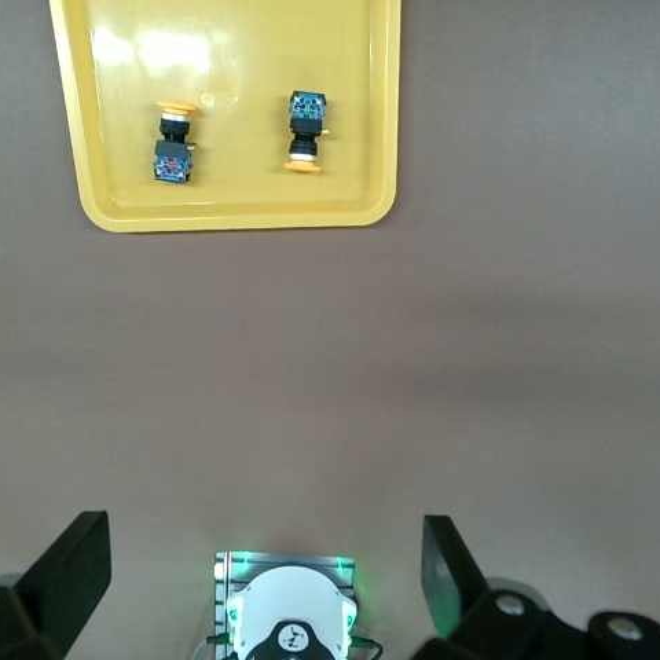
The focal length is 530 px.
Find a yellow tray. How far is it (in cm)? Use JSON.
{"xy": [231, 58], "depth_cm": 54.4}
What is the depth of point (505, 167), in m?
0.581
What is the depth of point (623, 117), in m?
0.564
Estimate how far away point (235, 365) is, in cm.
65.4
